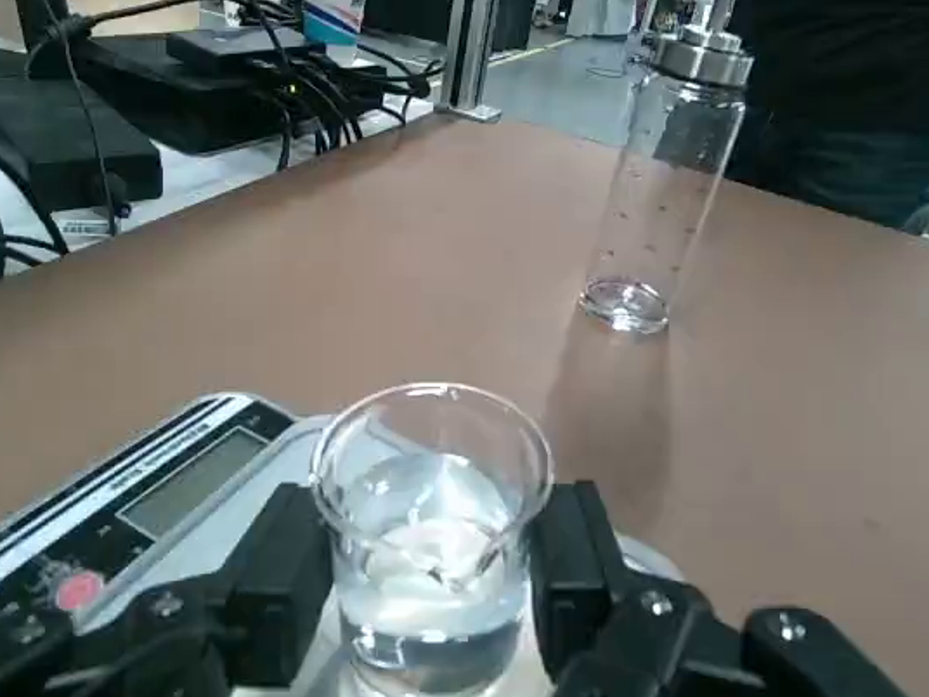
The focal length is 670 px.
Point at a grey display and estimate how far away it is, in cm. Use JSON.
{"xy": [198, 482], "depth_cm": 23.3}
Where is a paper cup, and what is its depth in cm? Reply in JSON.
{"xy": [337, 13], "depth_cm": 67.1}
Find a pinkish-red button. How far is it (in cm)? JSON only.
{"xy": [82, 586], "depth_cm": 19.2}
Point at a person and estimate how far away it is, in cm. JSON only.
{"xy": [874, 32], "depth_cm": 74.8}
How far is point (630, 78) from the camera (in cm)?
540.3
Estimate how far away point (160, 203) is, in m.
0.484
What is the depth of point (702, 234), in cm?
57.1
